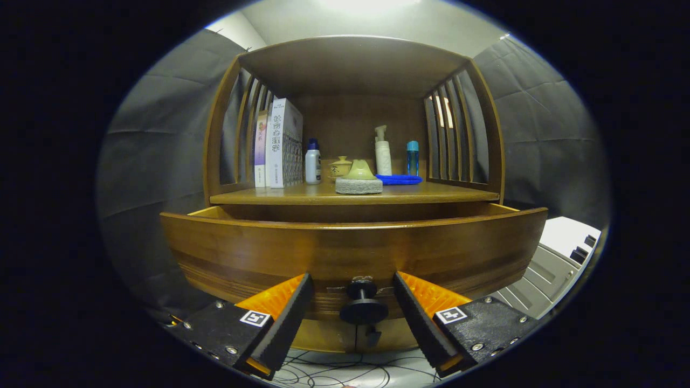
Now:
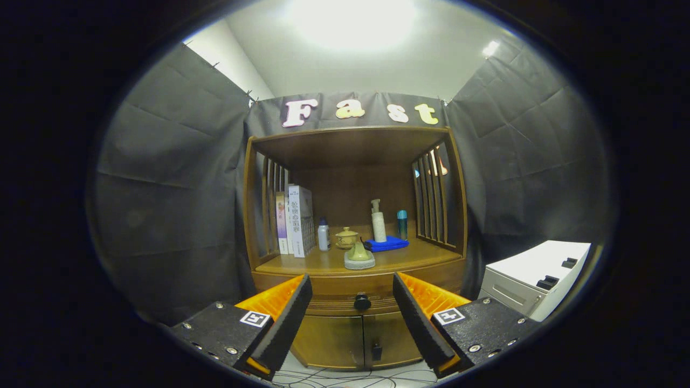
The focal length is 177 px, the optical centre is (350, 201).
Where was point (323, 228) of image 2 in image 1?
[313, 153]
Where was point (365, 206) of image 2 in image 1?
[367, 140]
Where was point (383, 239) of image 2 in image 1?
[387, 173]
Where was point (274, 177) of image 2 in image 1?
[260, 97]
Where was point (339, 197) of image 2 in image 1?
[337, 127]
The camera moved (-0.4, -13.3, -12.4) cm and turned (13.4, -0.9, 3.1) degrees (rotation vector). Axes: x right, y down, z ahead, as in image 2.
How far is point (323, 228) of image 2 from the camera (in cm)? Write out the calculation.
Same point in image 1: (313, 153)
Lens distortion: too large to triangulate
Estimated depth ~ 57.9 cm
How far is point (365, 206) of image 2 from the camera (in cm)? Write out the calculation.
Same point in image 1: (367, 140)
Lens distortion: too large to triangulate
Estimated depth ~ 72.6 cm
